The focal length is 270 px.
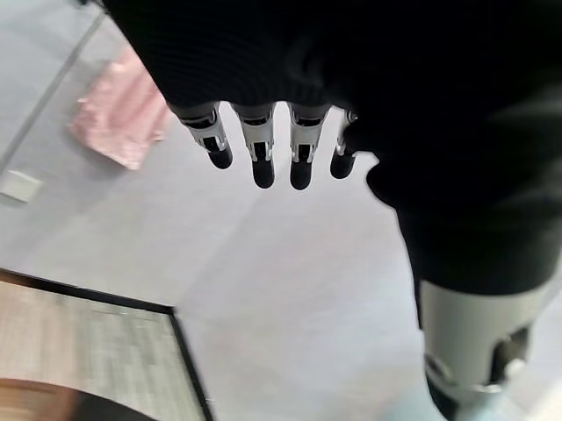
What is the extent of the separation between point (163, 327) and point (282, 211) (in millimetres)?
732

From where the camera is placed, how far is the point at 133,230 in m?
0.949

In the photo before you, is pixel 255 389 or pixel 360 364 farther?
pixel 255 389

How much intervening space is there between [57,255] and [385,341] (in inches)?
39.51

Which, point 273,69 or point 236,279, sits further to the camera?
point 236,279

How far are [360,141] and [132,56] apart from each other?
898 millimetres

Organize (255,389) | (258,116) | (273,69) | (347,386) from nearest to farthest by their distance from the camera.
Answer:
(273,69), (258,116), (347,386), (255,389)

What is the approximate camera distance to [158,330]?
3.884 ft

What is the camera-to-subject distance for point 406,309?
737mm

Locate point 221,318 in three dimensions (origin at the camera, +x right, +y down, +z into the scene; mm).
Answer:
(-239, 339, 1032)

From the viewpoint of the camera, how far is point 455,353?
0.071 m

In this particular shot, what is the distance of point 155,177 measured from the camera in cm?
91.6

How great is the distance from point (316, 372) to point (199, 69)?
0.846m

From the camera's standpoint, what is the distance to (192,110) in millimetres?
105

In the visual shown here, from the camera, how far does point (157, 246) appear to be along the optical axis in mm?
1021

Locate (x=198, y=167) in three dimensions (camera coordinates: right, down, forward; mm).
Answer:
(-312, -220, 979)

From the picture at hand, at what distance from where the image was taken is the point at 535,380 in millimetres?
561

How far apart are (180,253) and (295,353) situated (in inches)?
22.90

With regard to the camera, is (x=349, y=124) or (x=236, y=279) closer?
(x=349, y=124)

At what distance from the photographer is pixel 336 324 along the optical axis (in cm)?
81.1

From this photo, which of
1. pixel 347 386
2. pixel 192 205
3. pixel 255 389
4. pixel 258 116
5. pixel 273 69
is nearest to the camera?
pixel 273 69

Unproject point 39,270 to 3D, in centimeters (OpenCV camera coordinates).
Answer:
(-75.5, 12.8, 84.8)

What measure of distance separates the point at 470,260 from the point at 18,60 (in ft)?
3.182
